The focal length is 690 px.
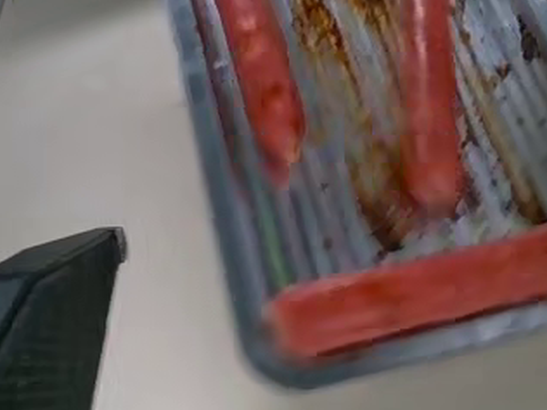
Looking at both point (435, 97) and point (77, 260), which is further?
point (435, 97)

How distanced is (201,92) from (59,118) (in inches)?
2.41

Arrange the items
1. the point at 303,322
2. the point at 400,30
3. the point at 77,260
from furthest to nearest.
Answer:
the point at 400,30, the point at 303,322, the point at 77,260

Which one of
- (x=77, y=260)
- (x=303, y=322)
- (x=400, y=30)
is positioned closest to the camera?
(x=77, y=260)

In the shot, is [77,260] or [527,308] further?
[527,308]

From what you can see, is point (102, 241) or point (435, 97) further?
point (435, 97)

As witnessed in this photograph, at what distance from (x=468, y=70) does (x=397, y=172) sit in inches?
2.26

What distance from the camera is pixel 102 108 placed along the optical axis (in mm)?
256

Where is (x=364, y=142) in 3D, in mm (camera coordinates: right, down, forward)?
(31, -21, 229)

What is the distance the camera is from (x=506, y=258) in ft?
0.59

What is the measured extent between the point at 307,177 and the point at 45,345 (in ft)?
0.49

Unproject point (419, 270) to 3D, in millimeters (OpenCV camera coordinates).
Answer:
(39, 17, 178)

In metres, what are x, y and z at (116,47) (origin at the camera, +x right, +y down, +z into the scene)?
(-0.061, -0.062, 0.273)

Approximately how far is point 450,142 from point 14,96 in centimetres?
16.2

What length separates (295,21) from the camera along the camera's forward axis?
25.6cm

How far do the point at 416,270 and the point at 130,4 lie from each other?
0.573 ft

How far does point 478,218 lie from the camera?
8.32 inches

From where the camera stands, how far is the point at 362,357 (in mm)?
174

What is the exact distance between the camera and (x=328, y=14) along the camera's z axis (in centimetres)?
25.8

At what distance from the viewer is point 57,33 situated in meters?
0.28

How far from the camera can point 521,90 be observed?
24.1 centimetres

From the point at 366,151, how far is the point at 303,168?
22 mm

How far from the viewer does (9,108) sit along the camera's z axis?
0.851 feet
